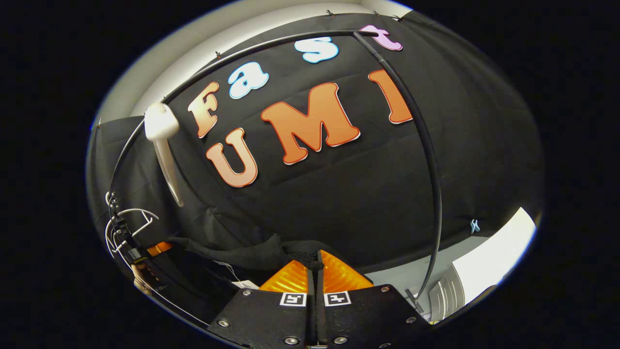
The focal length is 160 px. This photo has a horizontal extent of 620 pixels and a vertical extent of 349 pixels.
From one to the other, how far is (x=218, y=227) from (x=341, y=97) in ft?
3.835

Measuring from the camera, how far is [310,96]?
60.6 cm

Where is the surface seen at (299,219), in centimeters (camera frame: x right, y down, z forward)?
(-6.8, 26.7, 84.6)

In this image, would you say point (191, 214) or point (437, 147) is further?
point (191, 214)

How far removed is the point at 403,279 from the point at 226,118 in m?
1.792

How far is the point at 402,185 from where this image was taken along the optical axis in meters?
0.693

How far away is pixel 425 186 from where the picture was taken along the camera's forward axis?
0.678m

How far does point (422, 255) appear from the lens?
91.9 cm

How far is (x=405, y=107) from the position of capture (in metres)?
0.552

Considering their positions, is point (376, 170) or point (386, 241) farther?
point (386, 241)

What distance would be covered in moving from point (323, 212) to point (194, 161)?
93.3 centimetres

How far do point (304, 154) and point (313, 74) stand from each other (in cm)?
44.8

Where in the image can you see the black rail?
(269, 44)

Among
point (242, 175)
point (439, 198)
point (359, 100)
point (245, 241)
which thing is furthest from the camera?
point (245, 241)

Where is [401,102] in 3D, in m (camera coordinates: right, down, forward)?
(0.416, -0.401, 0.547)

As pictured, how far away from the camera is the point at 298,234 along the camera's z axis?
2.942 ft

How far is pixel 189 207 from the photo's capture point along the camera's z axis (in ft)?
2.740

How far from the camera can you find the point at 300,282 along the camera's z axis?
0.272ft
